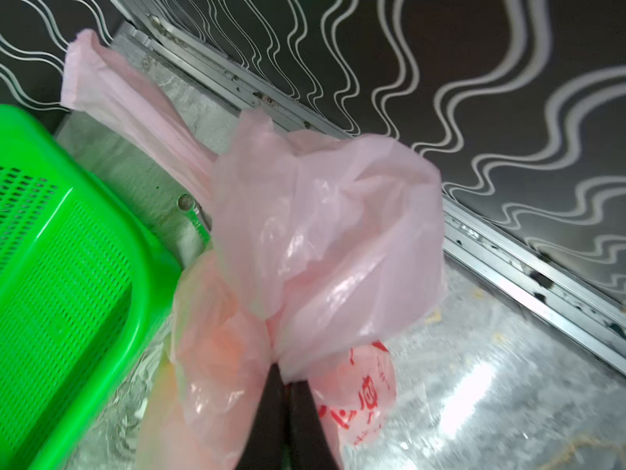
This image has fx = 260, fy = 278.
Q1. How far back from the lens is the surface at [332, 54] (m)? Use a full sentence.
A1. The z-distance from the camera to the surface at [332, 54] is 0.187 meters.

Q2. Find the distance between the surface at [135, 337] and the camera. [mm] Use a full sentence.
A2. The distance between the lens and the surface at [135, 337] is 174 millimeters.

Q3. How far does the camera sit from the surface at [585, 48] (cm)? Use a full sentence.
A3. The surface at [585, 48] lies at roughly 9.9 centimeters from the camera.

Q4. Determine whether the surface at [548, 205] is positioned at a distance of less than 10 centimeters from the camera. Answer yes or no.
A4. No

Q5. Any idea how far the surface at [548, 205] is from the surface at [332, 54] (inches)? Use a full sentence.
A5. The 3D distance between the surface at [548, 205] and the surface at [332, 54] comes to 6.6 inches.

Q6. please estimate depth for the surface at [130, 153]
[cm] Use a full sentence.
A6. The range from the camera to the surface at [130, 153] is 28.8 centimeters.

